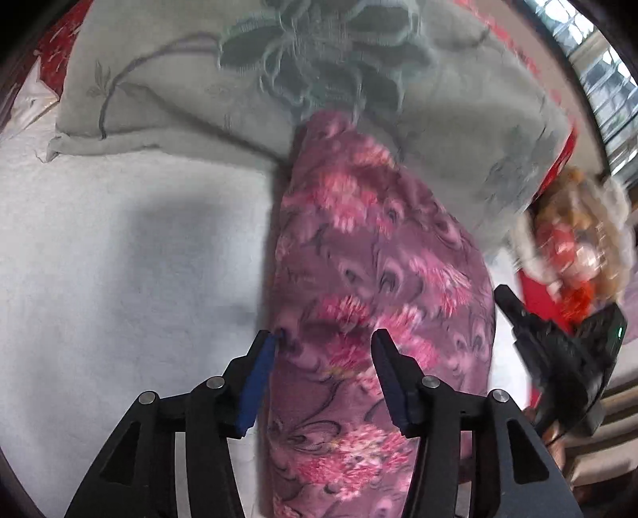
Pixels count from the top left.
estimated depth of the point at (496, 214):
9.5 inches
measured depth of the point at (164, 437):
2.0 inches
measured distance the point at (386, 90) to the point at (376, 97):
0.4 inches
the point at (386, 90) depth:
6.0 inches
